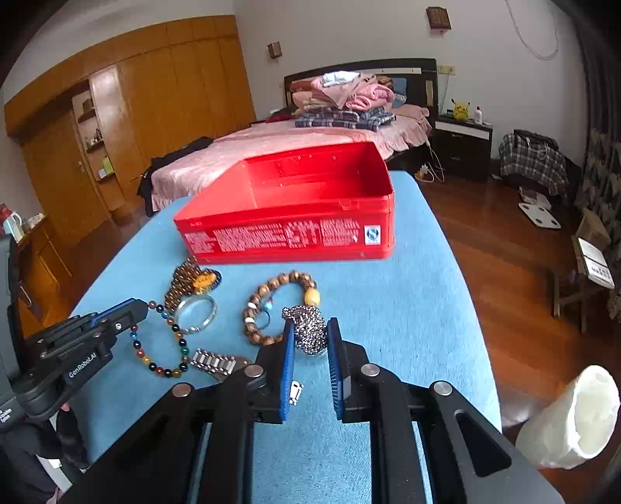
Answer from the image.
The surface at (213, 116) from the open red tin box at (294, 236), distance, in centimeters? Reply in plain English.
Just about 358.5 cm.
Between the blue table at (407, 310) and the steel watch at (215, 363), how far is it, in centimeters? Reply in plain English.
Estimated: 15.9 cm.
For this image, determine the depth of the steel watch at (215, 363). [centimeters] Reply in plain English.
Close to 16.3 cm.
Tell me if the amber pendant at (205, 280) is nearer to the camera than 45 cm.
yes
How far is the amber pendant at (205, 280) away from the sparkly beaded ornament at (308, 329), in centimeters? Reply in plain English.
~17.4 cm
